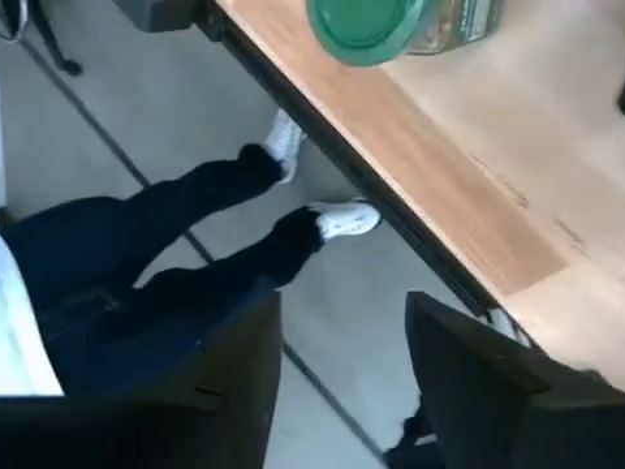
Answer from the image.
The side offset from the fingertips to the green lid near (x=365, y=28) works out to 0.008 m right.
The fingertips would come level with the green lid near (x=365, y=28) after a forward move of 0.057 m.
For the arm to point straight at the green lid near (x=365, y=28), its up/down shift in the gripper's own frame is 0.071 m up.
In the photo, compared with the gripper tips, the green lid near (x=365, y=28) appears higher.
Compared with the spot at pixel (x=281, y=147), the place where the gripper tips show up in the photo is lower.
